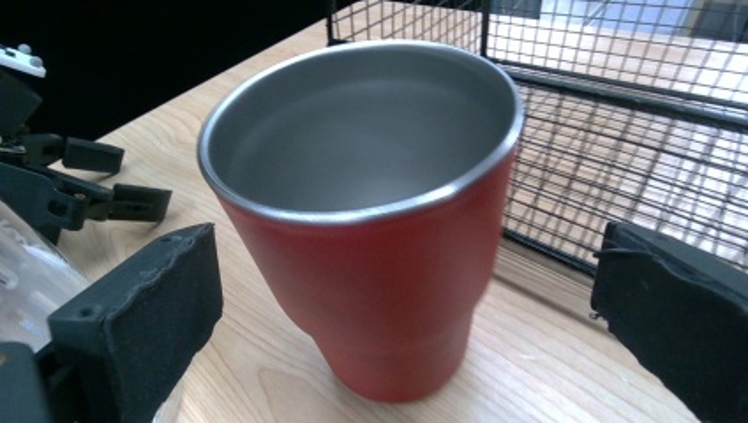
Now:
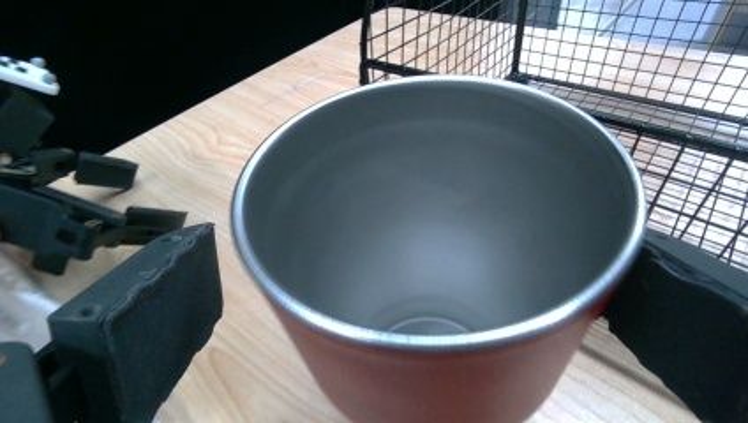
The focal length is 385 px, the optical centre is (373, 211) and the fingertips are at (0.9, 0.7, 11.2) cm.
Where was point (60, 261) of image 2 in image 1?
[54, 231]
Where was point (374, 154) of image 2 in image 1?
[329, 111]
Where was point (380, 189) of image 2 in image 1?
[335, 143]
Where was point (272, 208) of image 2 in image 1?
[236, 154]
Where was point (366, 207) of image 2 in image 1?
[323, 159]
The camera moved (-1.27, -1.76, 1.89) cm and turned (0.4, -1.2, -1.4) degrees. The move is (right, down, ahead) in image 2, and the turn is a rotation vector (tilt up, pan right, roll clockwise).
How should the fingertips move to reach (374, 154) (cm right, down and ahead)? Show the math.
In image 1: (329, 111)
Lens distortion: small
Without the rotation = (329, 111) rotated by (-0.4, 1.2, 1.4) degrees = (340, 113)
Parallax in y = 113 - 154 = -41 px
Pixels from centre = 113 - 211 = -98 px
Depth = (focal length * move down - pixels from centre * move ahead) / parallax = (385 * (-1.76) - (-98) * 1.89) / (-41) = (-677.6 - (-185.22)) / (-41) = -492.38 / (-41) = 12.0 cm
Right of the camera = (x - centre x) * depth / focal length = (374 - 373) * 12.0 / 385 = 0.0 cm
Down from the camera = (y - centre y) * depth / focal length = (154 - 211) * 12.0 / 385 = -1.8 cm
Offset = (right, down, depth) - fingertips = (0.0, -1.8, 12.0) - (0.9, 0.7, 11.2) = (-0.9, -2.5, 0.8) cm
Between the fingers? no
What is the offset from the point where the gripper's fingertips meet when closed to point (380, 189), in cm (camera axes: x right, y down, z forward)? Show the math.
In image 1: (335, 143)
Lens distortion: small
Without the rotation = (335, 143) rotated by (-0.4, 1.2, 1.4) degrees = (345, 145)
Parallax in y = 145 - 189 = -44 px
Pixels from centre = 145 - 211 = -66 px
Depth = (focal length * move down - pixels from centre * move ahead) / parallax = (385 * (-1.76) - (-66) * 1.89) / (-44) = (-677.6 - (-124.74)) / (-44) = -552.86 / (-44) = 12.6 cm
Right of the camera = (x - centre x) * depth / focal length = (380 - 373) * 12.6 / 385 = 0.2 cm
Down from the camera = (y - centre y) * depth / focal length = (189 - 211) * 12.6 / 385 = -0.7 cm
Offset = (right, down, depth) - fingertips = (0.2, -0.7, 12.6) - (0.9, 0.7, 11.2) = (-0.7, -1.4, 1.4) cm
Between the fingers? no
